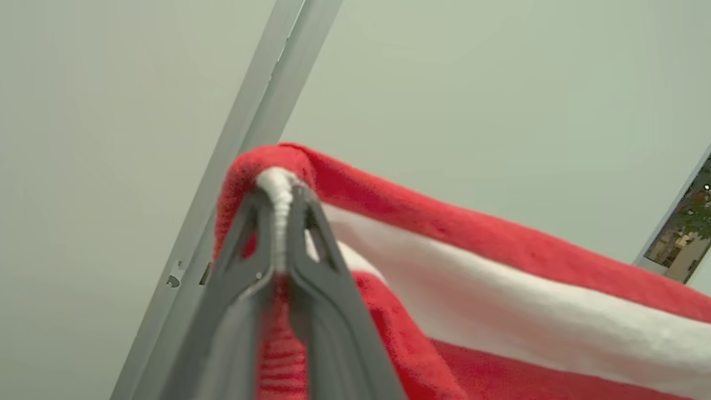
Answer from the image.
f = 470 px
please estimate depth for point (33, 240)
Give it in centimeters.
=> roughly 42.5 centimeters
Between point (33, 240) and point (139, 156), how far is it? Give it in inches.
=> roughly 5.4 inches
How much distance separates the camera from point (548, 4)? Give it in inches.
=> roughly 27.5 inches
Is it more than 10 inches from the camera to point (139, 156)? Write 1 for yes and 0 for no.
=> 1
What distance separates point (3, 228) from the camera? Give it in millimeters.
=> roughly 403 millimeters
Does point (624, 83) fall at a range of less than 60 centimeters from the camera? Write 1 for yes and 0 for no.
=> 0
